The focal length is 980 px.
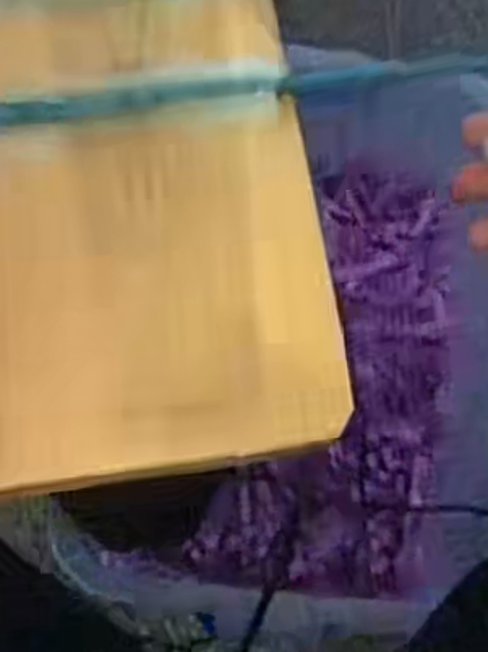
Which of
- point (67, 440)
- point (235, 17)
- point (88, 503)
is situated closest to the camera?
point (67, 440)

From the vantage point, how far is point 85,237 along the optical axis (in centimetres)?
29.8

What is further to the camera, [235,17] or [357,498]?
[357,498]

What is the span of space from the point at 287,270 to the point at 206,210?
32 mm

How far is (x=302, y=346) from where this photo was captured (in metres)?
0.292

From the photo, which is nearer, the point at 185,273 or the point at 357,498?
the point at 185,273

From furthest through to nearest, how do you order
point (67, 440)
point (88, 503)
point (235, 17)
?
point (88, 503), point (235, 17), point (67, 440)

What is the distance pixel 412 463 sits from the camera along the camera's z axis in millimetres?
859

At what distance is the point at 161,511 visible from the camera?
32.47 inches

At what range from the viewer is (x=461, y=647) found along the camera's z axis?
488 mm

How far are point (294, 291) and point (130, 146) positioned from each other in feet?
0.225

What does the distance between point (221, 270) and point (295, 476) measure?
55.4 centimetres

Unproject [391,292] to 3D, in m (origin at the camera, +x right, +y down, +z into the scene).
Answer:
(0.126, -0.028, 0.849)

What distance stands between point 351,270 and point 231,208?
21.62 inches

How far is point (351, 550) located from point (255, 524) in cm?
8.5

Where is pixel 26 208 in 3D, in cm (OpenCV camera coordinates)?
(-6.7, -3.6, 29.7)

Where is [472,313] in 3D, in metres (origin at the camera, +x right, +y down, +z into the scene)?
(0.201, -0.010, 0.875)

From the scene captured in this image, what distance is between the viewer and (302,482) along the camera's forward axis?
2.727ft

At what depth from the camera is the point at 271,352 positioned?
291 mm

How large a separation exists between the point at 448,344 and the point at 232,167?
1.950 feet

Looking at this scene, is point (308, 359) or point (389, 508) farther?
point (389, 508)

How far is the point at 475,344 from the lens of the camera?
875 mm

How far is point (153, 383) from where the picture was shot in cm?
28.8
